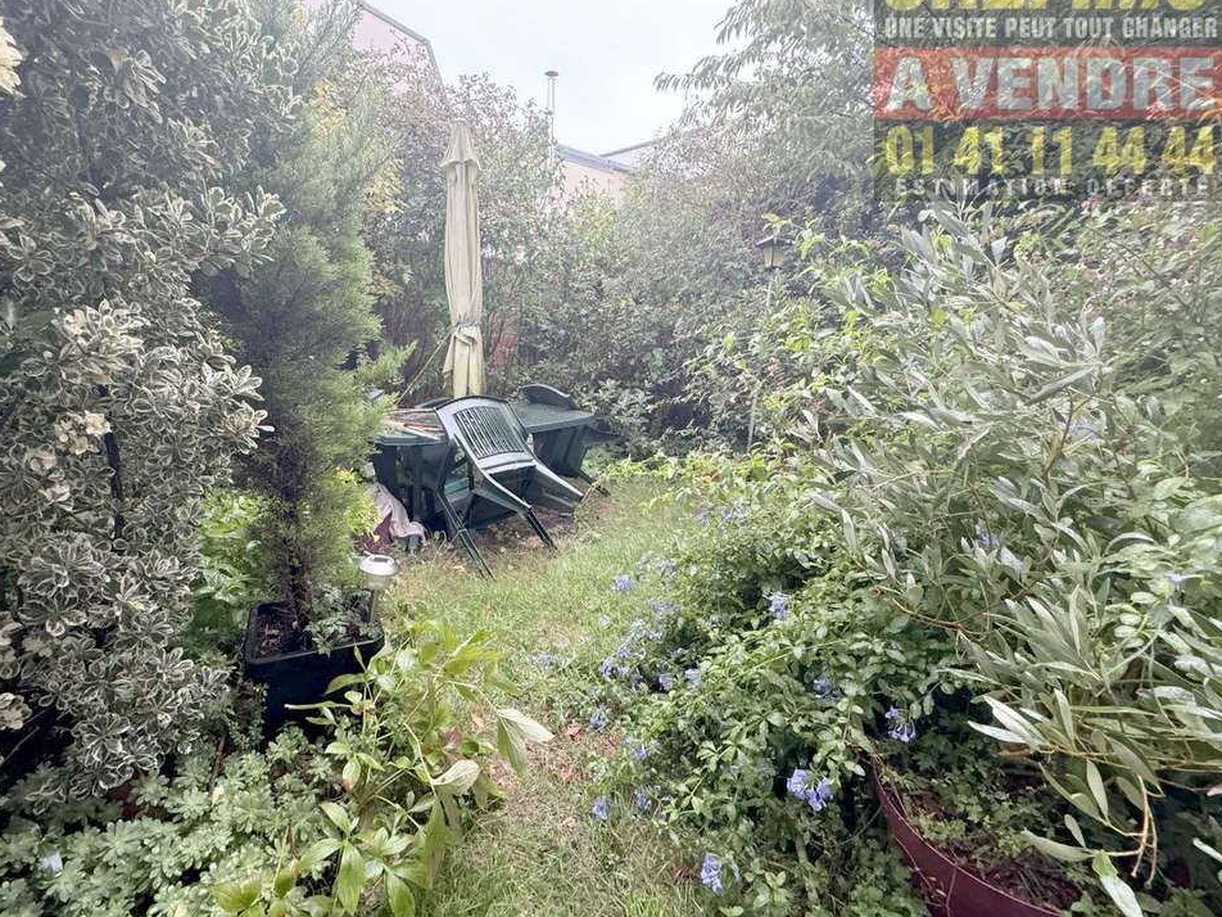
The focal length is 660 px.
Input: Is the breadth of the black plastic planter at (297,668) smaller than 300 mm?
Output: no
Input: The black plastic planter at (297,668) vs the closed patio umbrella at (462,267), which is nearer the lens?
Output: The nearer one is the black plastic planter.
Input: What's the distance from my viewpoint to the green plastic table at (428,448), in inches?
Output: Roughly 133.4 in.
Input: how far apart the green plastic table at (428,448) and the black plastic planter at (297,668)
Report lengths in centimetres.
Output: It's about 151.1 cm.
